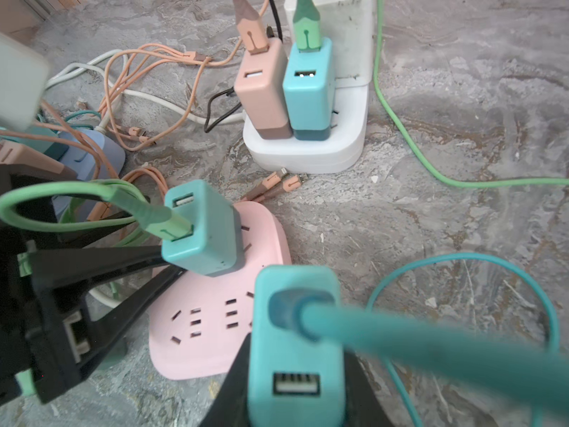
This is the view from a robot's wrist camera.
Distance from camera: which is greater, the pink socket strip seen at <203, 333> or the spot at pixel <38, 411>?
a) the spot at pixel <38, 411>
b) the pink socket strip seen at <203, 333>
a) the spot at pixel <38, 411>
Estimate the camera's range to the desk seen at <480, 228>.
a) 9 cm
b) 15 cm
c) 26 cm
d) 5 cm
b) 15 cm
What's the camera's distance to the spot at pixel <108, 48>?
a) 39 cm
b) 86 cm
c) 18 cm
d) 189 cm
a) 39 cm
Q: distance between the desk seen at <480, 228> and the spot at pixel <108, 48>?
a) 183 cm
b) 55 cm
c) 30 cm
d) 100 cm
b) 55 cm
